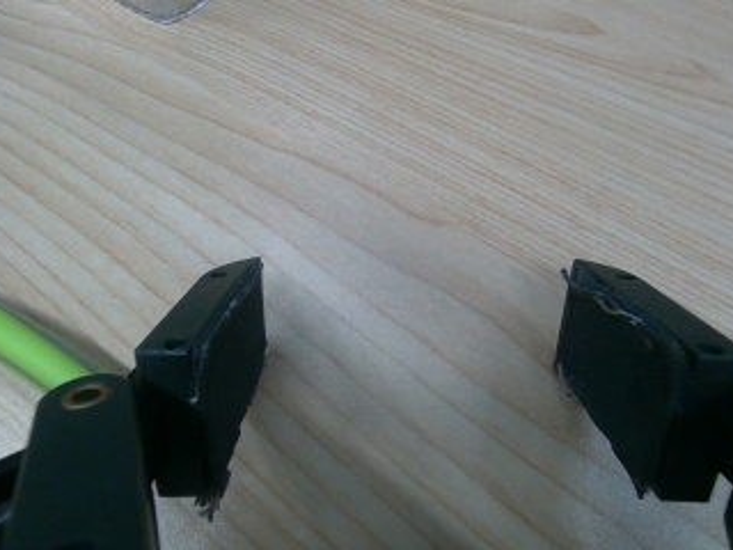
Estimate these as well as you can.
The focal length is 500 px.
Out of the spot at (688,413) and the spot at (509,35), the one further from the camera is the spot at (509,35).
From where the picture was taken, the spot at (527,406) is about 10.1 centimeters away.
In the comparison between the spot at (65,173) and the spot at (69,326), the closer to the camera is the spot at (69,326).
The vector from the spot at (420,338) to the spot at (688,413) has a length of 5.4 centimeters.
The distance separating the spot at (527,406) and the spot at (69,326) is roughly 10.0 centimeters.
